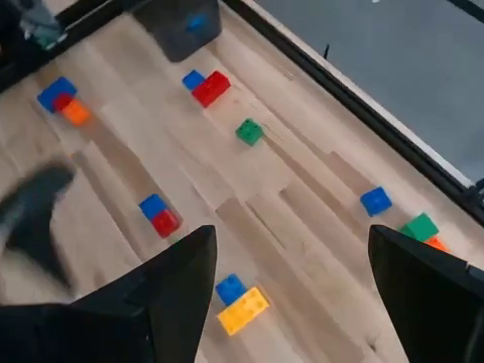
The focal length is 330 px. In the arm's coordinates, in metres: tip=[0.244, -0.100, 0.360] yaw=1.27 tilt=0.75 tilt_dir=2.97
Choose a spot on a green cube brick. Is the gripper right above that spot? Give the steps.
Green cube brick: pixel (249, 132)
Where the gripper would land: (305, 295)
Error right in the image ≈ -0.078 m
Error up in the image ≈ 0.246 m
Image right, in the arm's axes = (cos(yaw), sin(yaw)) = (cos(1.27), sin(1.27)) = (0.296, 0.955)
Image up, in the arm's axes = (-sin(yaw), cos(yaw)) = (-0.955, 0.296)
Move = error right · image right + error up · image up = -0.078 · (0.296, 0.955) + 0.246 · (-0.955, 0.296) = (-0.258, -0.002) m
Goal = tip + move = (0.244, -0.100) + (-0.258, -0.002) = (-0.014, -0.102) m
Length of the move = √((-0.258)² + (-0.002)²) = 0.258 m
Lined up (within 0.02 m)? 0.258 ≥ 0.02, so no
